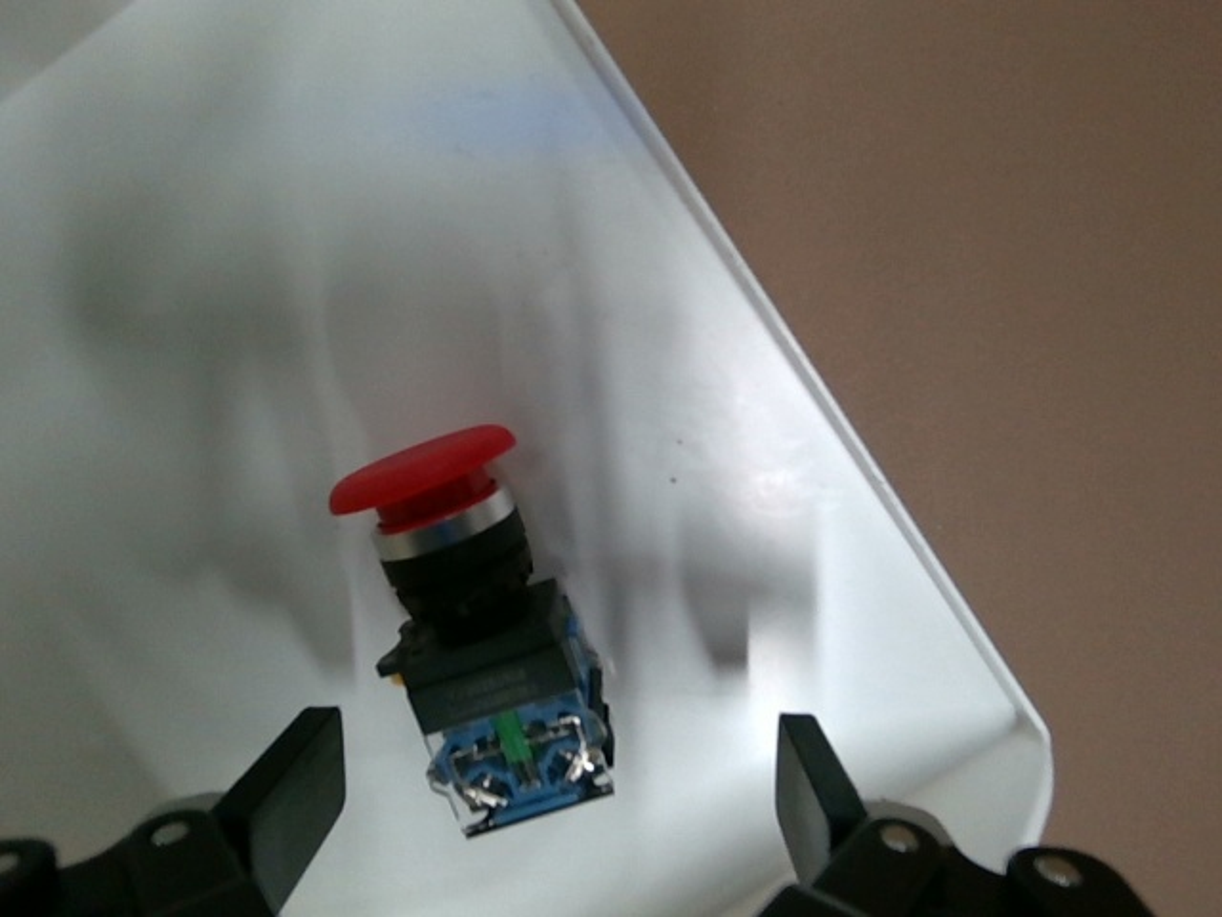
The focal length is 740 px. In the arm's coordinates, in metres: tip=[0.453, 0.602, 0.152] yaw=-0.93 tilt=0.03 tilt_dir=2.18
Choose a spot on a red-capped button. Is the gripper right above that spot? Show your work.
Red-capped button: pixel (434, 478)
Going straight down, the gripper lands at: (567, 730)
Error right in the picture ~ -0.023 m
Error up in the picture ~ 0.058 m
Picture right, in the arm's axes = (cos(yaw), sin(yaw)) = (cos(-0.93), sin(-0.93)) = (0.598, -0.802)
Picture up, in the arm's axes = (-sin(yaw), cos(yaw)) = (0.802, 0.598)
Move = error right * picture right + error up * picture up = -0.023 * (0.598, -0.802) + 0.058 * (0.802, 0.598) = (0.033, 0.053) m
Target = tip + move = (0.453, 0.602) + (0.033, 0.053) = (0.486, 0.655) m
Distance to move = sqrt(0.033**2 + 0.053**2) = 0.062 m
Lined up (within 0.02 m)? 0.062 >= 0.02, so no
